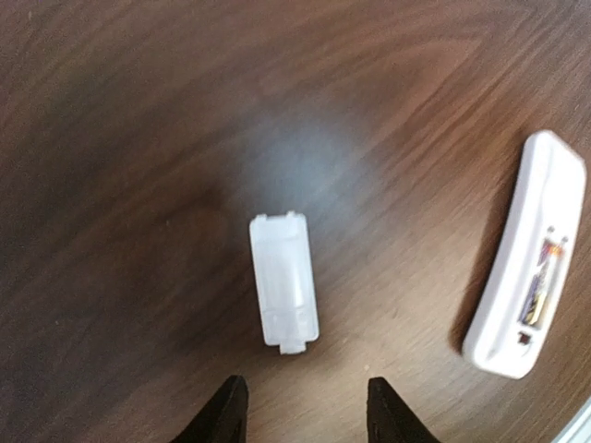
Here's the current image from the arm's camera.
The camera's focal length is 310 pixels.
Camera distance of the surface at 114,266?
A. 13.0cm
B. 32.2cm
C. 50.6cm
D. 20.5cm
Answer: A.
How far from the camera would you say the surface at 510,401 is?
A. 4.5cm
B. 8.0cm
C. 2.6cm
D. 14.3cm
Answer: D.
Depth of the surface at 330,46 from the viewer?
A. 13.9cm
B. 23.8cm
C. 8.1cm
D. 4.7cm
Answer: A.
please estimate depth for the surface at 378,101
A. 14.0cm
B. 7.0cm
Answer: A.
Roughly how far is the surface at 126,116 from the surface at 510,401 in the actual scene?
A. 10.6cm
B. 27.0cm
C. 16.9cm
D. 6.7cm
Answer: B.
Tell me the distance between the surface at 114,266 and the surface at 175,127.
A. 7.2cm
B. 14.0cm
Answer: A.
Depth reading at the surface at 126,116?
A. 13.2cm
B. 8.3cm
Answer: A.
